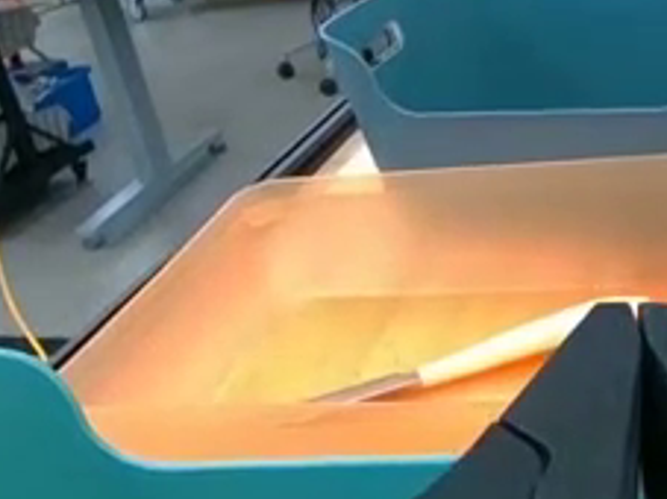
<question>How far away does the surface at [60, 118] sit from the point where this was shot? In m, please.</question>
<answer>3.501 m</answer>
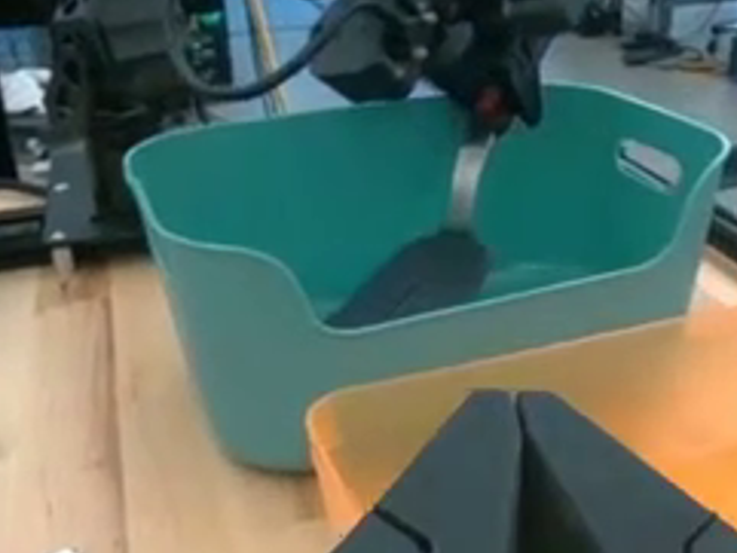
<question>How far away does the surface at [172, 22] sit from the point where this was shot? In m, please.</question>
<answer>0.654 m</answer>
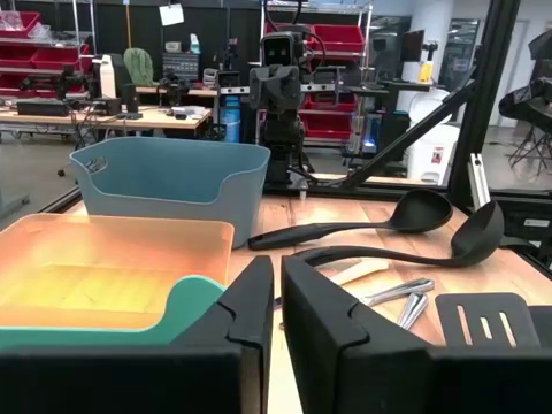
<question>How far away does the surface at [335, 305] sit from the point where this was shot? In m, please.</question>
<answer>0.074 m</answer>
